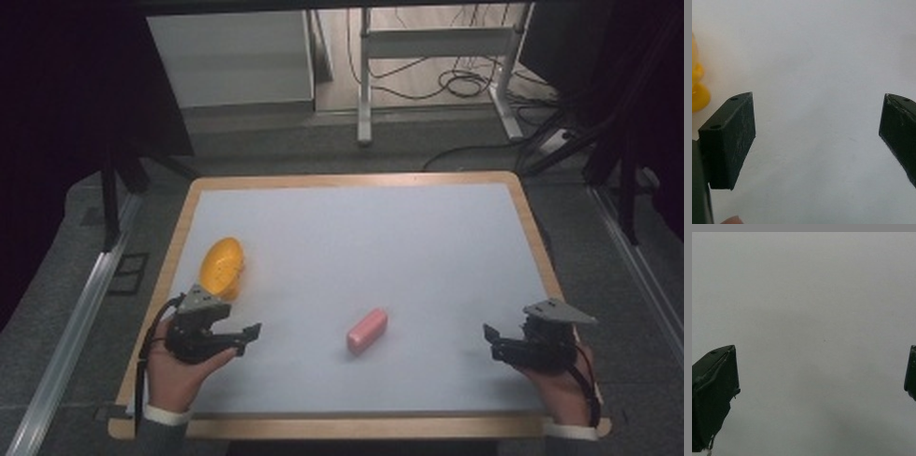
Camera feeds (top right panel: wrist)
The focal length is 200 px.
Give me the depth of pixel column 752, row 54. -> 8.5 in
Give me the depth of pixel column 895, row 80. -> 8.7 in
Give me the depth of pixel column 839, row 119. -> 7.5 in
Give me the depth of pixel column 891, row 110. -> 3.9 in
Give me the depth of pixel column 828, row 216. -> 6.0 in
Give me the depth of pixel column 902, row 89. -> 8.5 in
